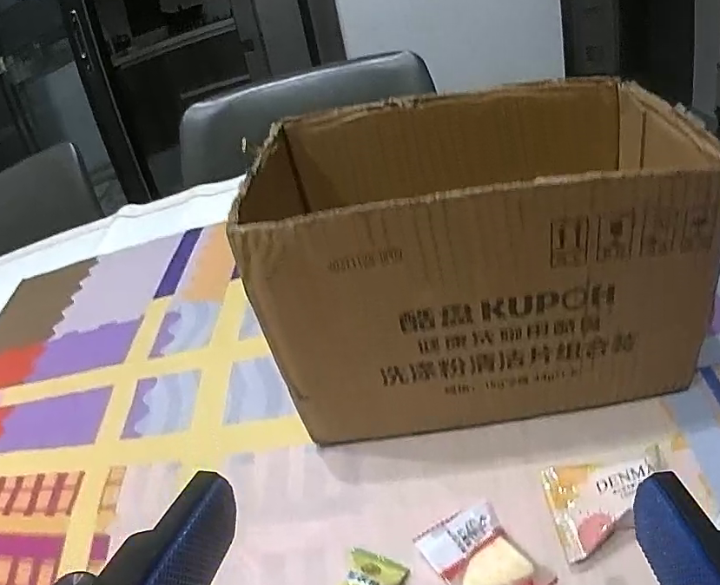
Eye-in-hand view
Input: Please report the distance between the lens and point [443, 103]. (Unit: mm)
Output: The depth is 330 mm.
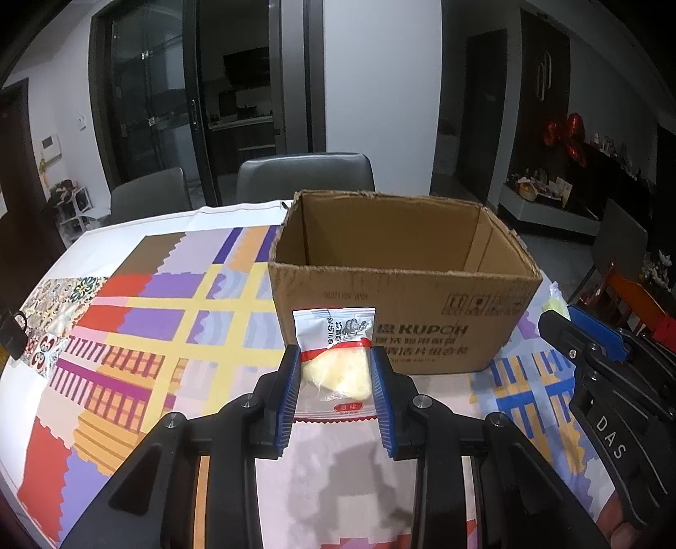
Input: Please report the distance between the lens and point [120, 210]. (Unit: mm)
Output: The depth is 682 mm.
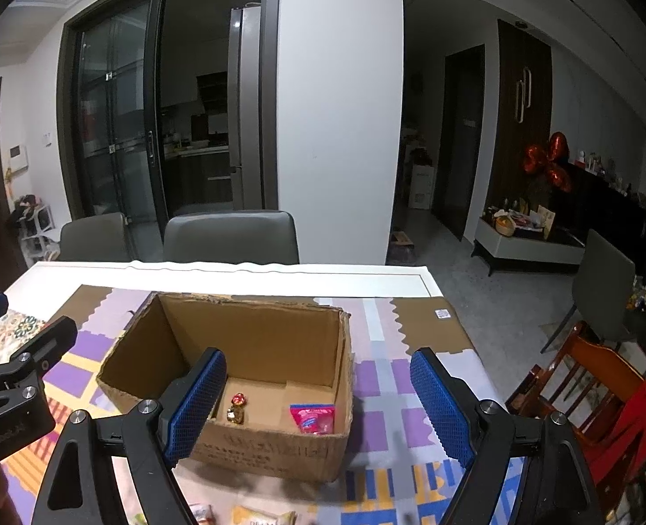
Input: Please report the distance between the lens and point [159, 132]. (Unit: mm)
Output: The depth is 1283 mm.
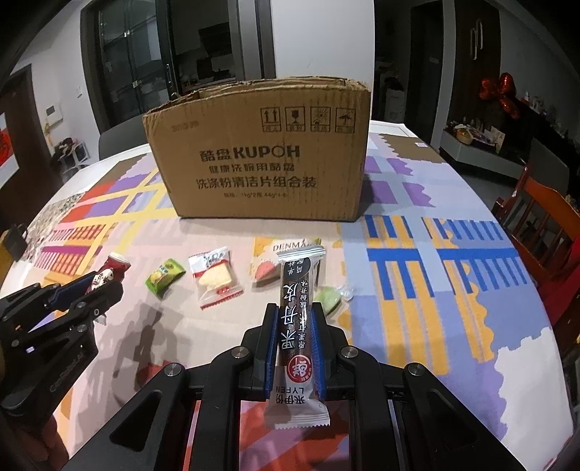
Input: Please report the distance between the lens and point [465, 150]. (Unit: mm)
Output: The depth is 1534 mm.
